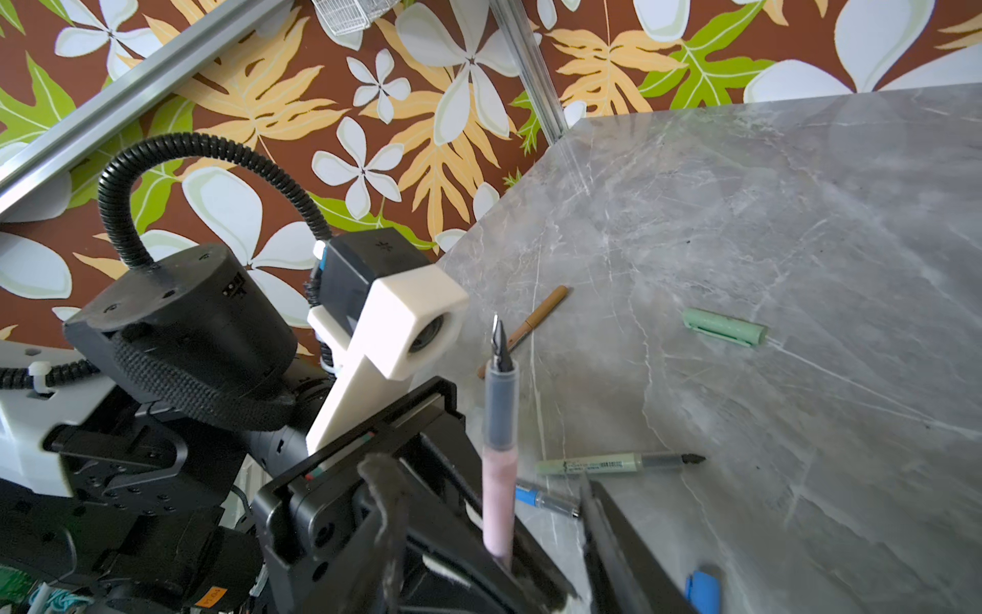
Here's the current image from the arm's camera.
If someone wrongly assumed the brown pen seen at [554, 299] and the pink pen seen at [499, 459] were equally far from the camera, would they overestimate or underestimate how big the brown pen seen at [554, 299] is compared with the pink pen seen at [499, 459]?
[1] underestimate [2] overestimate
1
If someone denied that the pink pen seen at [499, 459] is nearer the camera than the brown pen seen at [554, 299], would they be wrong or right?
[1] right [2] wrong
2
